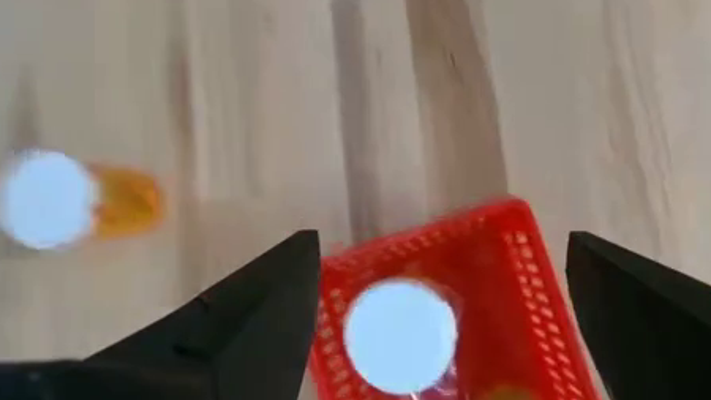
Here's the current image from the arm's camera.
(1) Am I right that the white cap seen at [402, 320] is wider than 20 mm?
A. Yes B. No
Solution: A.
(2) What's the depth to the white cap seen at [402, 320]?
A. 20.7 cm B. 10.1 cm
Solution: A.
